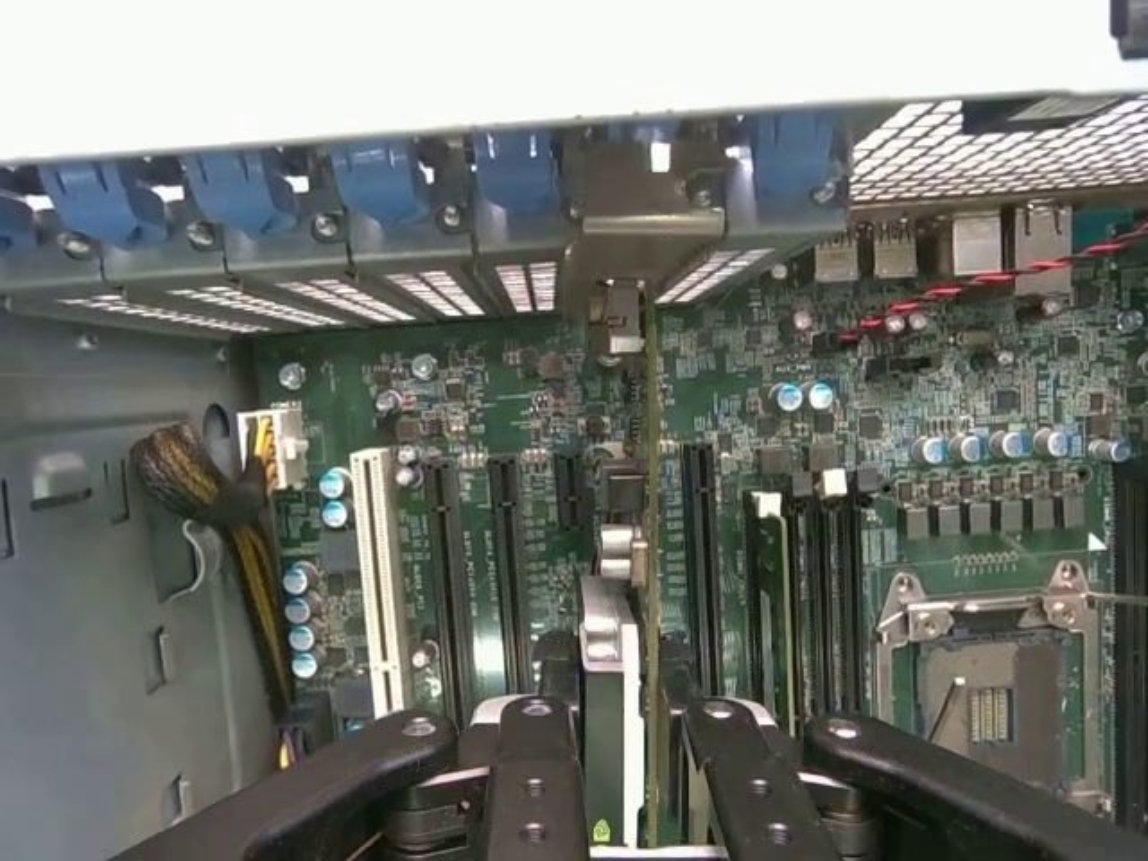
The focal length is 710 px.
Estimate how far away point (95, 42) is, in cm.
7.1
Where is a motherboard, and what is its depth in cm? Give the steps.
Position in the image: (887, 528)
Edge pixels: (308, 469), (1112, 535)
Apparent size = sqrt((1112 - 308)^2 + (535 - 469)^2) = 807 px
Physical size ≈ 26.6 cm
Depth = focal length * physical size / apparent size = 710 * 26.6 / 807 = 23.4 cm
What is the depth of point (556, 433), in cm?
22.6
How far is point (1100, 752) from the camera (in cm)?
23.8
